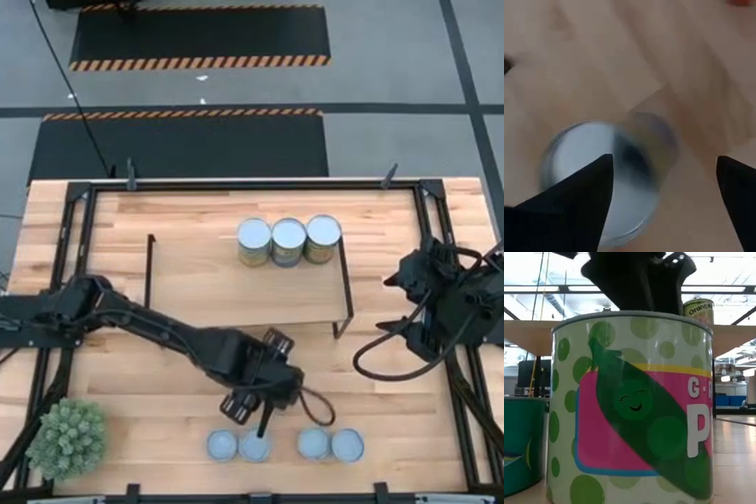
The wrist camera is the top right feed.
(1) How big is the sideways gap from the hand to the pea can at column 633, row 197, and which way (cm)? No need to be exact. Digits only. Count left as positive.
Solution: +2
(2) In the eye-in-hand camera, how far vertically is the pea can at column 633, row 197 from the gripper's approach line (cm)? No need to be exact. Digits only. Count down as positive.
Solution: +2
